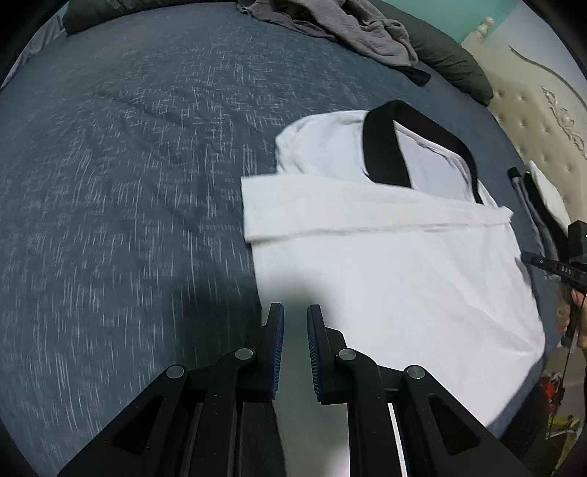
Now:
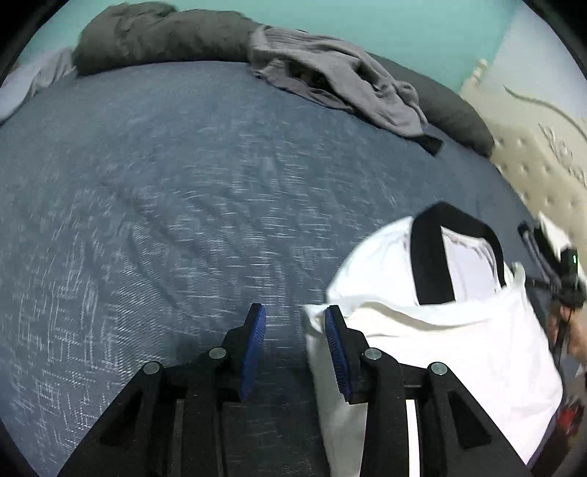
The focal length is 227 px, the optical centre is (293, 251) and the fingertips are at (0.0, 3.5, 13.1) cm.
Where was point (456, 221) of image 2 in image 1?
[414, 121]
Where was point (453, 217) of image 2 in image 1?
[410, 116]
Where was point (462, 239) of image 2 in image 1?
[429, 144]
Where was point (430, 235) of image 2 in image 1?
[383, 123]
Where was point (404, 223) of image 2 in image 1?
[358, 112]
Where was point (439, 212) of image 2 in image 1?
[392, 107]
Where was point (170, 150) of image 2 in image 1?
[158, 66]
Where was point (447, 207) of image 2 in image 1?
[403, 104]
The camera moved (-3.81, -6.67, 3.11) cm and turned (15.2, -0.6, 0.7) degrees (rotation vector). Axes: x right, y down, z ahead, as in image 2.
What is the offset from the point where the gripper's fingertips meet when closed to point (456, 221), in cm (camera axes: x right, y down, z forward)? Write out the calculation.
Match in image 1: (414, 121)
Lens distortion: too large to triangulate
Estimated depth ≈ 23.1 cm
Right of the camera ≈ 20.6 cm
Down from the camera ≈ -3.7 cm
From the fingertips = (right, down, depth) − fingertips = (20.6, -3.7, 23.1) − (0.0, 3.5, 13.1) = (20.6, -7.2, 10.0) cm
Between the fingers? no
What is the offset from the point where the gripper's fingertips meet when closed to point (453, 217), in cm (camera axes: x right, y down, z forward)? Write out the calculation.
Match in image 1: (410, 116)
Lens distortion: too large to triangulate
Estimated depth ≈ 22.7 cm
Right of the camera ≈ 19.7 cm
Down from the camera ≈ -4.1 cm
From the fingertips = (right, down, depth) − fingertips = (19.7, -4.1, 22.7) − (0.0, 3.5, 13.1) = (19.7, -7.6, 9.6) cm
Between the fingers? no
